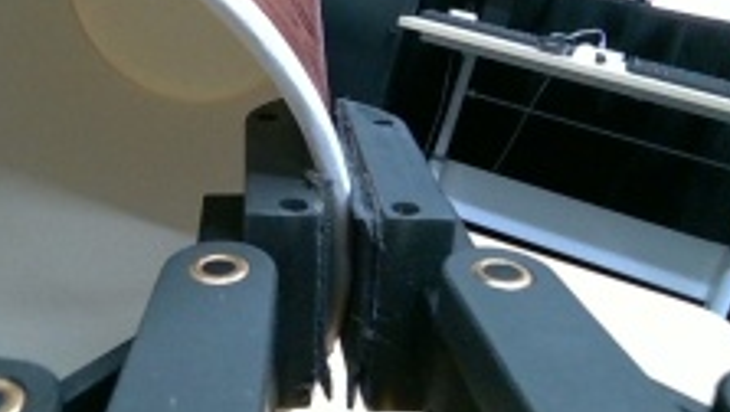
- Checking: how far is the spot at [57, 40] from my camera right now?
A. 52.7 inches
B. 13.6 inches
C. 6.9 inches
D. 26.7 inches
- C
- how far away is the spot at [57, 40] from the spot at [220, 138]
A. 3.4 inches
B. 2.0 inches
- B
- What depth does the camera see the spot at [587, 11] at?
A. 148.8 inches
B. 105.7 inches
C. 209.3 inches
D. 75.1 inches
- D
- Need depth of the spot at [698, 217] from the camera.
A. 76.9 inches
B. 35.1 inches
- A
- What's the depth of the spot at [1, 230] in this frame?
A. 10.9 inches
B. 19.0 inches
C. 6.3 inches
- C
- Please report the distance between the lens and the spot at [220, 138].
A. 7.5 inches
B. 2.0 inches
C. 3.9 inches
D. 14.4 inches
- A
